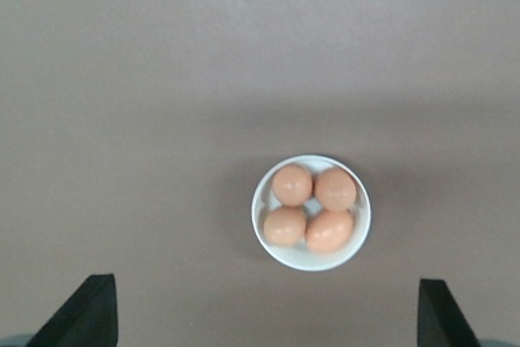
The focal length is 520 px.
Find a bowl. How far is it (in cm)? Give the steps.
Pixel: (297, 255)
Edges: (252, 212), (370, 212)
Apparent size = 370 - 252 = 118 px
True size ≈ 12.1 cm
Distance from the camera = focal length × true size / apparent size = 520 × 12.1 / 118 = 53.3 cm
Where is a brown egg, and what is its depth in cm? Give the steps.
Pixel: (330, 226)
Edges: (307, 231), (352, 231)
Apparent size = 352 - 307 = 45 px
True size ≈ 4.6 cm
Distance from the camera = focal length × true size / apparent size = 520 × 4.6 / 45 = 53.2 cm
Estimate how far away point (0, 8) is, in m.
0.548
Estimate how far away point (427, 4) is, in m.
0.534
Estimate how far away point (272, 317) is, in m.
0.579
